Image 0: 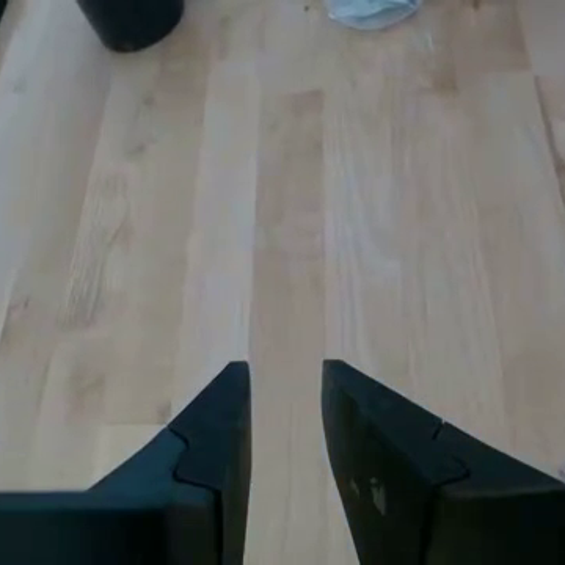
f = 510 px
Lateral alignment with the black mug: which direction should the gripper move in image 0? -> Left
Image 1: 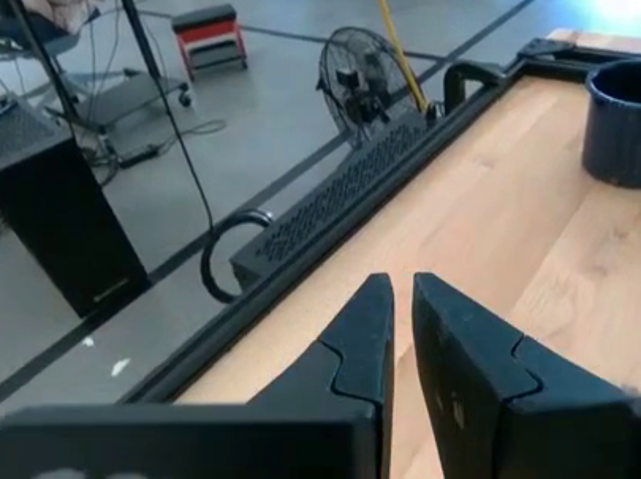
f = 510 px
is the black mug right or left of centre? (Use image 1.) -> Right
